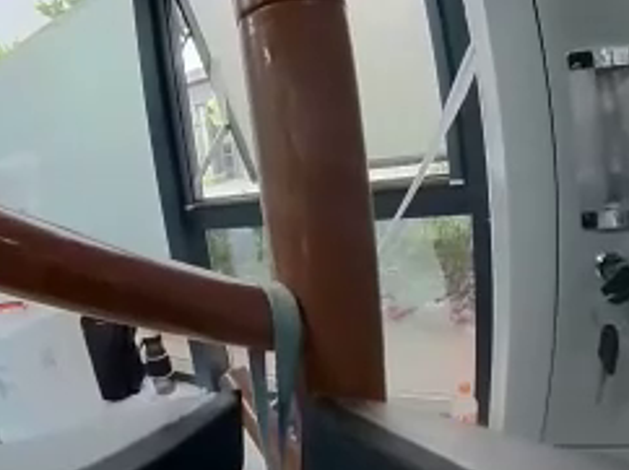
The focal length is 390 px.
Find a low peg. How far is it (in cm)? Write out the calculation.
Position in the image: (94, 271)
Edge pixels: (98, 317), (119, 247)
Size in the image = √((119 − 98)² + (317 − 247)²) = 73 px
Actual size ≈ 1.6 cm
Distance = focal length × actual size / size in the image = 390 × 1.6 / 73 = 8.5 cm
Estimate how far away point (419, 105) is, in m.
1.036
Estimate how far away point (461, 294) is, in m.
1.026
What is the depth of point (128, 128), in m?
1.449
